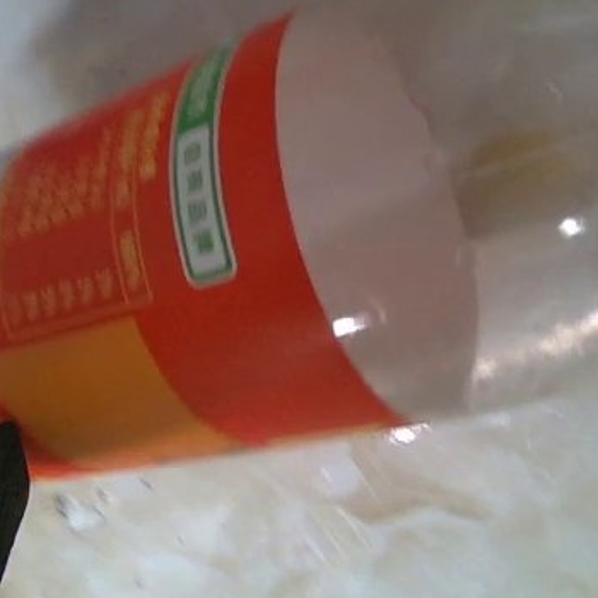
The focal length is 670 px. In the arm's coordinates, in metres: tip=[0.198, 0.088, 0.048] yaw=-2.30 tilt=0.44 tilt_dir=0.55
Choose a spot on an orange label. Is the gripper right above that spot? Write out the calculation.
Orange label: pixel (101, 287)
Going straight down, the gripper lands at: (440, 324)
Error right in the image ≈ -0.026 m
Error up in the image ≈ 0.028 m
Image right, in the arm's axes = (cos(yaw), sin(yaw)) = (cos(-2.30), sin(-2.30)) = (-0.666, -0.746)
Image up, in the arm's axes = (-sin(yaw), cos(yaw)) = (0.746, -0.666)
Move = error right × image right + error up × image up = -0.026 × (-0.666, -0.746) + 0.028 × (0.746, -0.666) = (0.038, 0.001) m
New position = tip + move = (0.198, 0.088) + (0.038, 0.001) = (0.236, 0.089) m
Length of the move = √(0.038² + 0.001²) = 0.038 m
Lined up (within 0.02 m)? 0.038 ≥ 0.02, so no
